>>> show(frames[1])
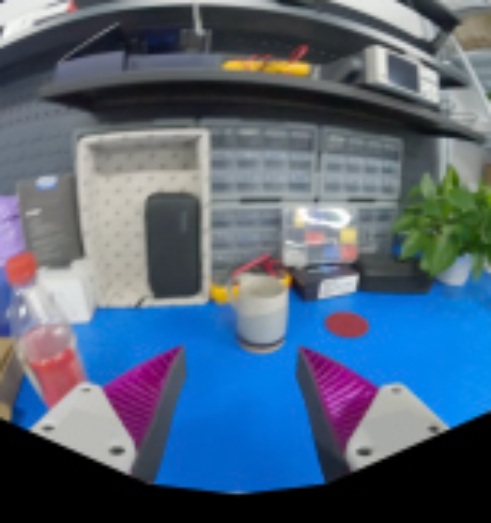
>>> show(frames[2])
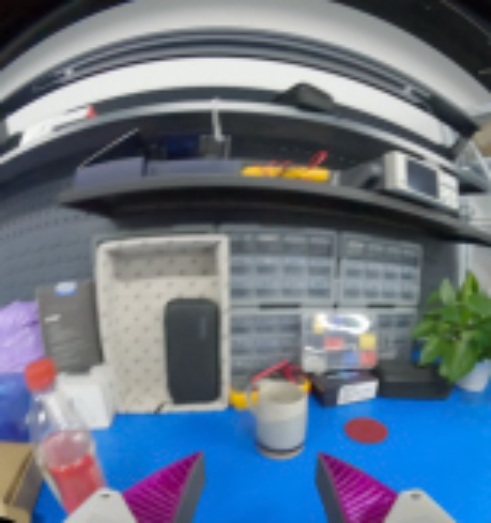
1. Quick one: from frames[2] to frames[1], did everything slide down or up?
up
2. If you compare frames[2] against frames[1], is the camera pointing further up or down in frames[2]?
up
